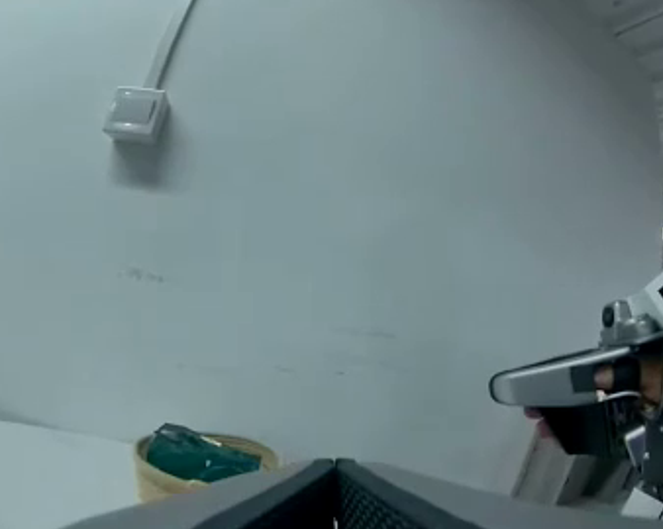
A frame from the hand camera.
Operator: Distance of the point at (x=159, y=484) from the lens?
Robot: about 28 centimetres
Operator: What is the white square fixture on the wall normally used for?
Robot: Turning lights on and off
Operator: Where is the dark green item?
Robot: The dark green item is inside the beige container.
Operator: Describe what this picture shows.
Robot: A pale wall with a white switch on it rises behind a beige container holding something dark green, with a hand and a mechanical device at the right and the dark gripper at the bottom.
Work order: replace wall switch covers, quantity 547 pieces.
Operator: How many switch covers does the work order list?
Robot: The work order lists 547 pieces.
